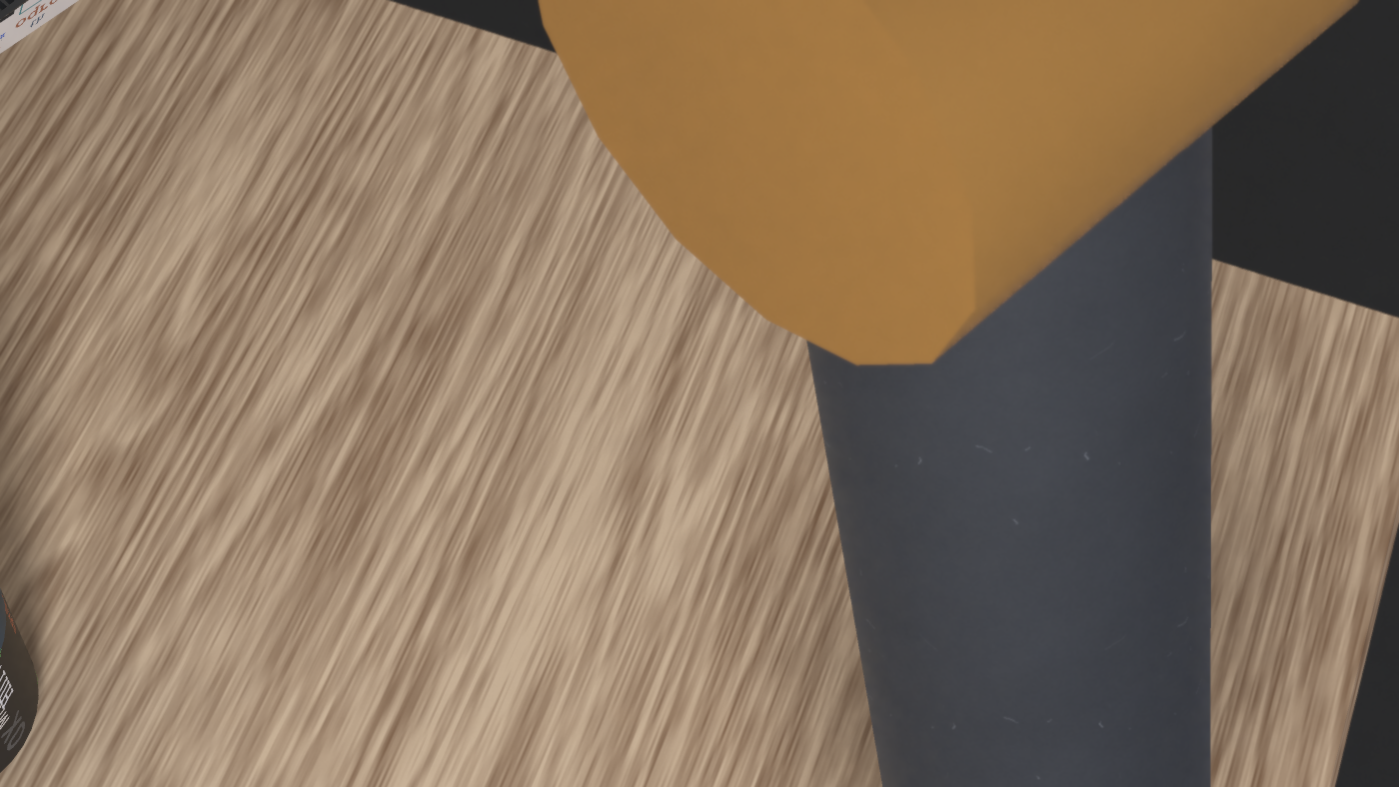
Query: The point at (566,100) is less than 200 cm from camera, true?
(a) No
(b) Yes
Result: (b)
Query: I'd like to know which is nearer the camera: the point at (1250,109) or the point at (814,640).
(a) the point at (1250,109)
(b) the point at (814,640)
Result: (b)
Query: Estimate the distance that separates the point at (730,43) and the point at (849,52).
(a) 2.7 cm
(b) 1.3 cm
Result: (a)
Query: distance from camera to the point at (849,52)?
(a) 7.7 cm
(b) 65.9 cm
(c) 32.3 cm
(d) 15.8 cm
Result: (c)
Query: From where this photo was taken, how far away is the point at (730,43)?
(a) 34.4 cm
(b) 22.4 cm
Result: (a)
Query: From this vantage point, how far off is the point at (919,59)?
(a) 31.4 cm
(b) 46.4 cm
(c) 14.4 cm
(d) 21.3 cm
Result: (a)
